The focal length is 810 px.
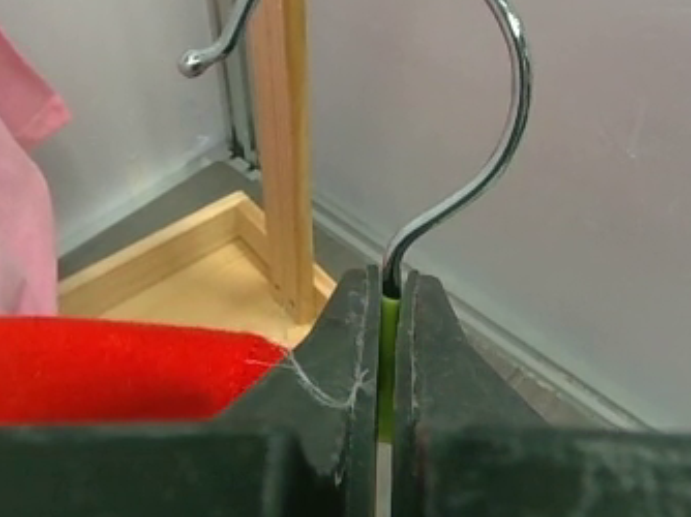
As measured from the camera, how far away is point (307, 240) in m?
0.659

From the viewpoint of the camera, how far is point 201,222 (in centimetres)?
76.8

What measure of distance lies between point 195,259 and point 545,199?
334mm

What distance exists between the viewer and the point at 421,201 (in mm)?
793

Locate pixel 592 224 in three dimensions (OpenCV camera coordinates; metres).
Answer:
(0.200, -0.028, 0.645)

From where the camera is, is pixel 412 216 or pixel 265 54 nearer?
pixel 265 54

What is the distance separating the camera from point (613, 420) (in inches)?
26.96

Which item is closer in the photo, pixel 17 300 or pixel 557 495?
pixel 557 495

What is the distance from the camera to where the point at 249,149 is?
939 mm

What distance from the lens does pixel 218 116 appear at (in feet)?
3.005

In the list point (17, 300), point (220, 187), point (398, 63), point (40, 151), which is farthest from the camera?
point (220, 187)

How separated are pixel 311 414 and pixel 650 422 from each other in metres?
0.708

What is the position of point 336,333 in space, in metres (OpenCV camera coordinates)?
(-0.001, 0.010, 0.111)

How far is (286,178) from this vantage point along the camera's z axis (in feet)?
1.973

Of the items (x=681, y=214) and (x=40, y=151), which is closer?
(x=681, y=214)

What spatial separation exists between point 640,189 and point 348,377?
0.545m

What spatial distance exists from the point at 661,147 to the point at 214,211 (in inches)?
16.11

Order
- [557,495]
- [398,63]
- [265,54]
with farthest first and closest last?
[398,63] > [265,54] > [557,495]

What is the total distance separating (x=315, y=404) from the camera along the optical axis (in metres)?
0.087

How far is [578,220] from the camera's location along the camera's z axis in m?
0.654

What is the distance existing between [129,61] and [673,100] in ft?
1.652

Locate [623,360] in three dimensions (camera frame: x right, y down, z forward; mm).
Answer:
(246, 90, 712)

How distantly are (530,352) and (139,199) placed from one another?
0.431 meters
